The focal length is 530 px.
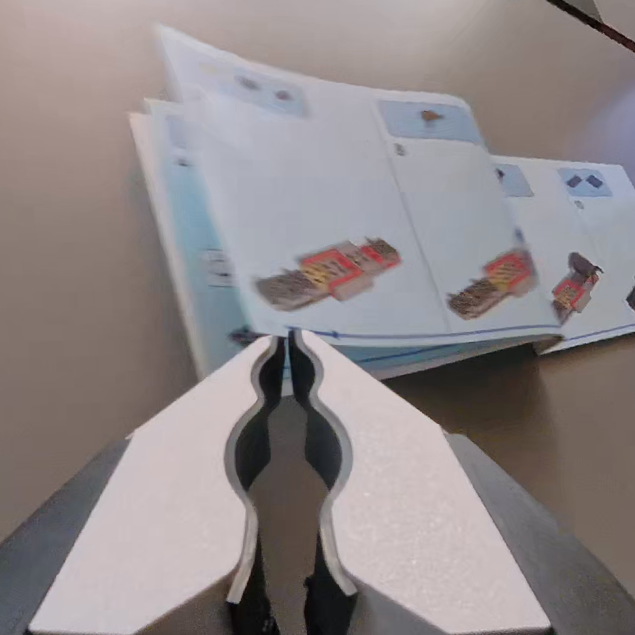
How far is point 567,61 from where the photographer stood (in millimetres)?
477

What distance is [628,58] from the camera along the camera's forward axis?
21.94 inches

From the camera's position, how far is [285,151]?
8.05 inches

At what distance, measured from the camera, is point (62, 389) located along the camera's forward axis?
0.503 feet

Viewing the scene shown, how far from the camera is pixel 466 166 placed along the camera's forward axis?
24.5 cm

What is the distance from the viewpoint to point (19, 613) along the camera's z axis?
60 millimetres

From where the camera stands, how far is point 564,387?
27.4 cm

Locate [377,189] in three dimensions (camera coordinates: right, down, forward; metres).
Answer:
(0.021, -0.046, 0.213)

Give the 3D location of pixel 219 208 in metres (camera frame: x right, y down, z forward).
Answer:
(-0.033, -0.034, 0.179)

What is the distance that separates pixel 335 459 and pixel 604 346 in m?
0.266

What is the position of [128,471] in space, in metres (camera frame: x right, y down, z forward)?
(-0.032, 0.026, 0.083)

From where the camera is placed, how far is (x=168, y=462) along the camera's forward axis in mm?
86

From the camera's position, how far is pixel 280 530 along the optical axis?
164 mm
